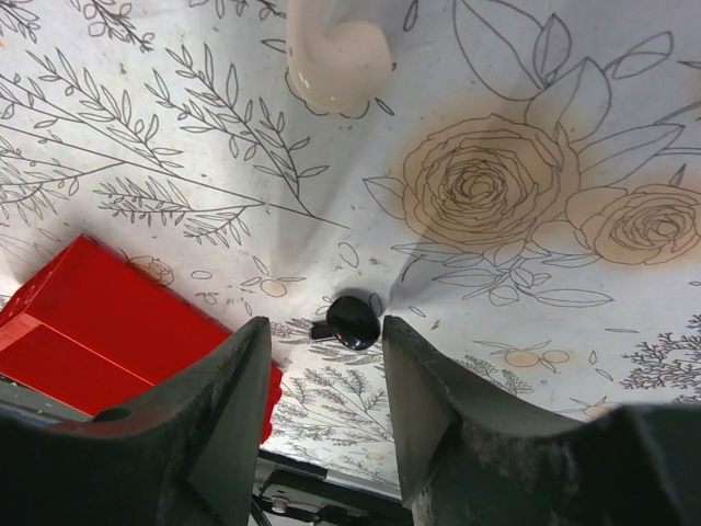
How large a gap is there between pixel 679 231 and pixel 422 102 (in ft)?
0.231

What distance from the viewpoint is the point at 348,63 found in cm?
8.3

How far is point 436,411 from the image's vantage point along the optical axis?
0.077 metres

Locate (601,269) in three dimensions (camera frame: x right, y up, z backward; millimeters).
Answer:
(67, -2, -129)

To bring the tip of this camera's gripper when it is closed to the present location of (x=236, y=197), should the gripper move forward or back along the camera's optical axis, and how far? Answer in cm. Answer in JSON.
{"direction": "back", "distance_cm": 1.8}

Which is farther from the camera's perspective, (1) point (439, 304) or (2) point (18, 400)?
(2) point (18, 400)

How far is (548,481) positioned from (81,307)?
14.3 centimetres

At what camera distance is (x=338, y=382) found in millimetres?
204

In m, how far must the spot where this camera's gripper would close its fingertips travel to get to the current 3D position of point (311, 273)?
0.017

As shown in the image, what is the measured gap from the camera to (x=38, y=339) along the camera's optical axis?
0.589ft

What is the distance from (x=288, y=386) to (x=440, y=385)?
13.9cm

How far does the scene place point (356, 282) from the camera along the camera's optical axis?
151mm

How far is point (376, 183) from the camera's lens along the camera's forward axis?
11.9 centimetres

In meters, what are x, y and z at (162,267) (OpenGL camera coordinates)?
(-0.065, -0.002, -0.162)

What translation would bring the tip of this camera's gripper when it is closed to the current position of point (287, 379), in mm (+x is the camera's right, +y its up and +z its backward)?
(-20, -32, -61)

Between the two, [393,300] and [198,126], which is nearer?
[198,126]

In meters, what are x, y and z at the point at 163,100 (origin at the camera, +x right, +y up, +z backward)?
(-0.044, 0.039, -0.111)

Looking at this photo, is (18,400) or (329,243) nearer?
(329,243)

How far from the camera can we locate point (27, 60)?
0.108m

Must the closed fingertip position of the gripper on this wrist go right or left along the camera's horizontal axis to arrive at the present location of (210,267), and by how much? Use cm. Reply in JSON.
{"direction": "left", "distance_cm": 3.9}

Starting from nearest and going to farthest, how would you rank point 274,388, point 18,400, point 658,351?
point 658,351
point 274,388
point 18,400

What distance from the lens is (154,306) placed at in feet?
0.533

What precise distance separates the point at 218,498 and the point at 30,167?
0.375 feet

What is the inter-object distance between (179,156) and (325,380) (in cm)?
11.9

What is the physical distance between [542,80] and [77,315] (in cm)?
14.1

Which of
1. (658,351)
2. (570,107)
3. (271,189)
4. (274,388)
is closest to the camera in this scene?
(570,107)

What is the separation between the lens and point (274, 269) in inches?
6.00
